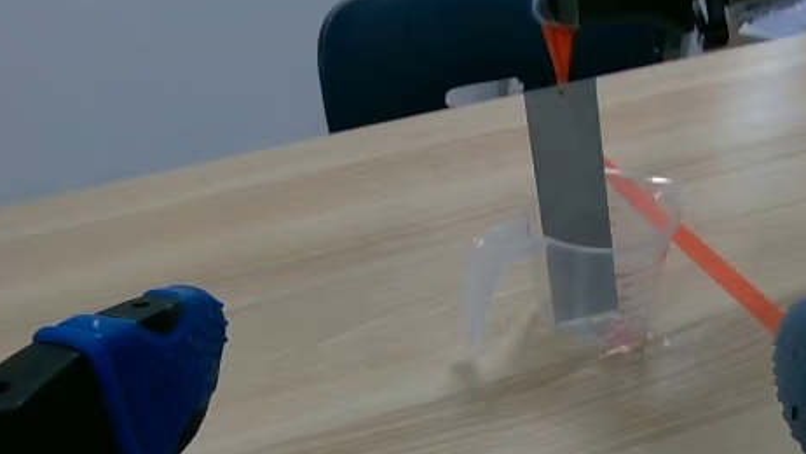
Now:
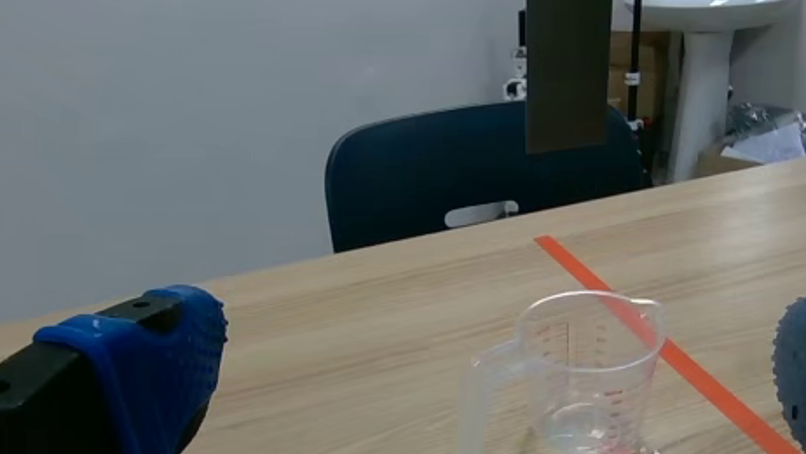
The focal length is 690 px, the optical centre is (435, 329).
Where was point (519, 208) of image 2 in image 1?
[523, 86]
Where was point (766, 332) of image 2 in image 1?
[783, 215]
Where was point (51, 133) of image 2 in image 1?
[20, 5]
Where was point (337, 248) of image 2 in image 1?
[332, 128]
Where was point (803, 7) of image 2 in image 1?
out of view
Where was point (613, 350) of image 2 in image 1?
[622, 231]
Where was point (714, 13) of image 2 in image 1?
out of view
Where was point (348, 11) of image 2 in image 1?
out of view
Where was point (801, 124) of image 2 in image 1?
out of view
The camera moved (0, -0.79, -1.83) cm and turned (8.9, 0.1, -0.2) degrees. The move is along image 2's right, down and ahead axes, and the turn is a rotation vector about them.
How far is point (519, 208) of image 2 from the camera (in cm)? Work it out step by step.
Same point in image 1: (523, 86)
Lens distortion: small
Without the rotation = (523, 86) rotated by (-8.9, -0.1, 0.2) degrees = (519, 201)
Disparity in y = 201 - 208 = -7 px, too small to triangulate
Depth by eye ≈ 99.4 cm
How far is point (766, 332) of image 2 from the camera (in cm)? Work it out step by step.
Same point in image 1: (783, 215)
Lens distortion: small
Without the rotation = (783, 215) rotated by (-8.9, -0.1, 0.2) degrees = (777, 324)
Disparity in x = 777 - 766 = 11 px
Pixels from centre = 777 - 435 = 342 px
Depth = (focal length × move right - pixels from centre × move ahead) / disparity = (690 × 0 - 342 × (-1.83)) / 11 = (0 - (-625.86)) / 11 = 625.86 / 11 = 56.9 cm
